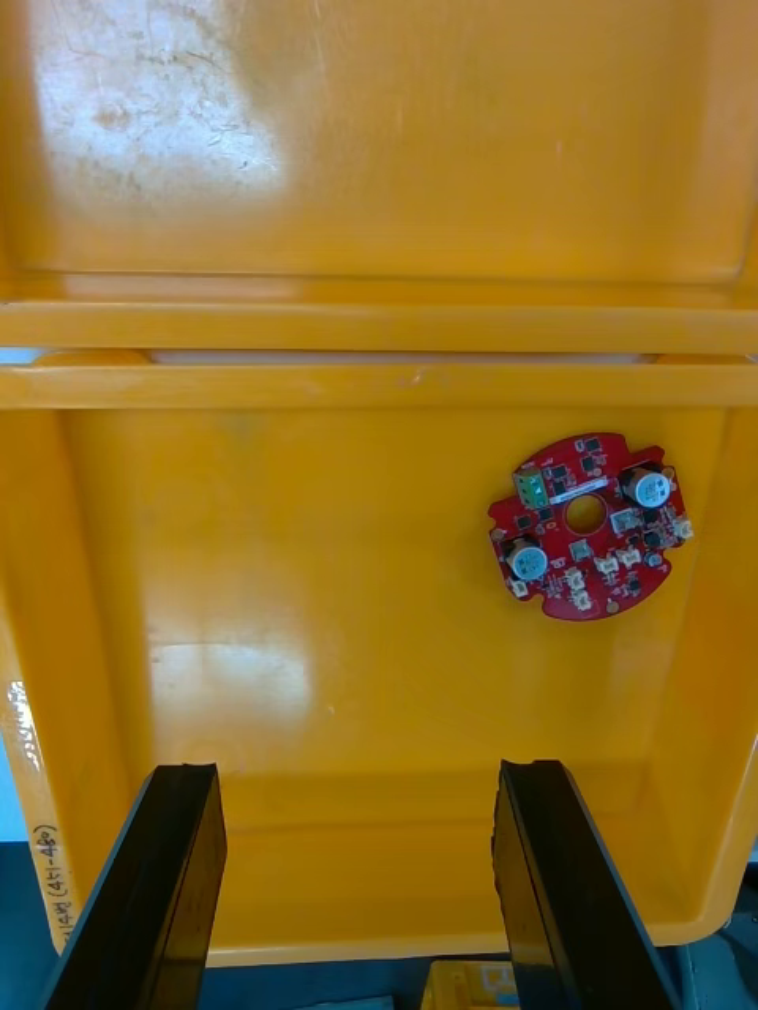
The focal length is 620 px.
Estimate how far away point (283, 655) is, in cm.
32.1
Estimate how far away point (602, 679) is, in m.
0.34
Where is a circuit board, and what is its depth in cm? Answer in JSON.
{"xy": [635, 510], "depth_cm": 29.1}
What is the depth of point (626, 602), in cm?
30.4
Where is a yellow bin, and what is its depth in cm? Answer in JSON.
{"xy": [322, 587], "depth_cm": 30.7}
